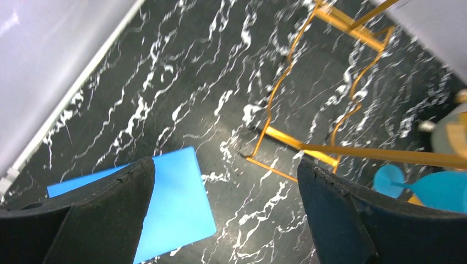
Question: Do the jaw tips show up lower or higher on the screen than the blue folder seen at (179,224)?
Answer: higher

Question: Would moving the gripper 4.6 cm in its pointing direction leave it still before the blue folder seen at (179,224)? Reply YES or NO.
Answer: YES

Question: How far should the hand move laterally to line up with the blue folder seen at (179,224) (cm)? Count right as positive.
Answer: -8.3

